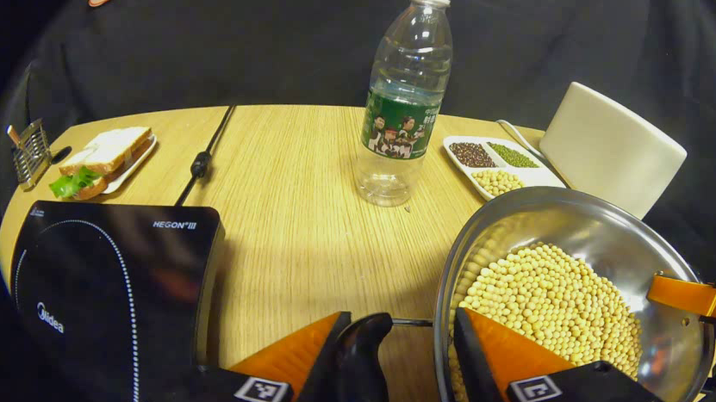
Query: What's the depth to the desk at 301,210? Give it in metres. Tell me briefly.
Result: The depth of the desk at 301,210 is 0.258 m.
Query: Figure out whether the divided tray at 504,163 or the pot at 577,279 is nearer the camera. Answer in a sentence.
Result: Of the divided tray at 504,163 and the pot at 577,279, the one nearer the lens is the pot.
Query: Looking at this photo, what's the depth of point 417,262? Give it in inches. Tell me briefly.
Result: The camera sees point 417,262 at a depth of 8.7 in.
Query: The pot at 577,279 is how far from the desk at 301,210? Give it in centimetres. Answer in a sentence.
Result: The pot at 577,279 lies at a distance from the desk at 301,210 of about 26.8 cm.
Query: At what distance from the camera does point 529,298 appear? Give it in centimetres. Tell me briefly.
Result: The camera sees point 529,298 at a depth of 16.9 cm.
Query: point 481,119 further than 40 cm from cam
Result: Yes
